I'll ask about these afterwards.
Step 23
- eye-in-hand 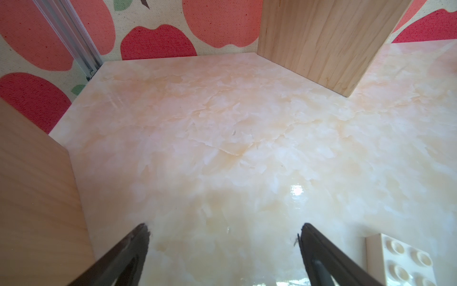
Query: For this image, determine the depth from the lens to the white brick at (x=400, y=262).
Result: 11.9cm
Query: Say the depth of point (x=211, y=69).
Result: 33.0cm
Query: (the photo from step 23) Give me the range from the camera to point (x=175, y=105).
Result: 26.6cm
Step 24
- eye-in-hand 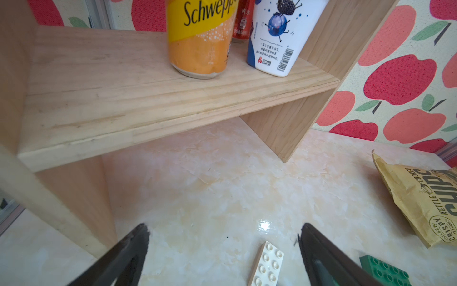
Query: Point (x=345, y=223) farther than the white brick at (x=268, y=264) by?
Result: 9.3cm
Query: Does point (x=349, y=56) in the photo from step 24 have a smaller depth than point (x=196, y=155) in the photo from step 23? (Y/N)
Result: N
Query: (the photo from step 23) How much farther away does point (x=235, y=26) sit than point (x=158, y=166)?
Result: 16.7cm
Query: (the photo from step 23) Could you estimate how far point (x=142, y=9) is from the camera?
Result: 33.8cm
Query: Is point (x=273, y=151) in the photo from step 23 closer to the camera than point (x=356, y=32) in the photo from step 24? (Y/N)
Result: Y
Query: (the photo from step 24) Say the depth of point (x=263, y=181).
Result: 36.6cm
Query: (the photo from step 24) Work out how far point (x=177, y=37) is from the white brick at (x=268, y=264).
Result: 29.8cm
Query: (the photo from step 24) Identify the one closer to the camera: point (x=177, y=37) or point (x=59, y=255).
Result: point (x=177, y=37)
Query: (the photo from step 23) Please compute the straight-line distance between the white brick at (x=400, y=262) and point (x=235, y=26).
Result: 42.3cm
